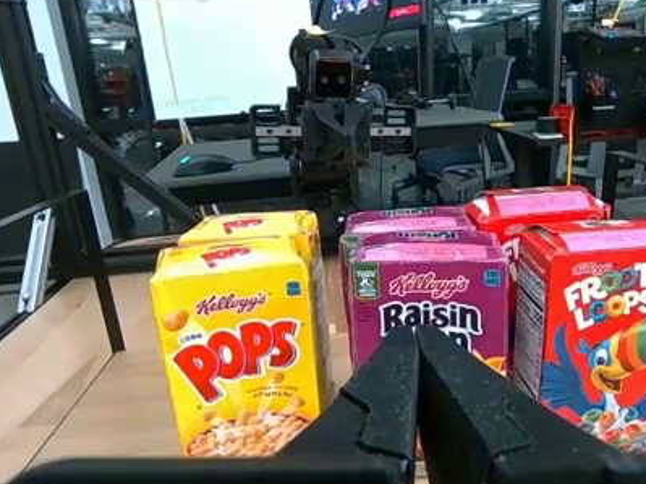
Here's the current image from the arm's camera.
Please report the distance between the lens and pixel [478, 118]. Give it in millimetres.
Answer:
That's 1190 millimetres.
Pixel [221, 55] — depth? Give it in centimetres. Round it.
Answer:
The depth is 323 centimetres.
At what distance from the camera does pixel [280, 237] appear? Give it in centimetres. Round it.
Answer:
It's about 28 centimetres away.
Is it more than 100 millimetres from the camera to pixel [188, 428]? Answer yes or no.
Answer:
Yes.
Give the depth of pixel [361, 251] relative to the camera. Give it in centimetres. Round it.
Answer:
Close to 25 centimetres.
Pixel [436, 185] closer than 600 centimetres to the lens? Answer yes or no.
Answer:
Yes.
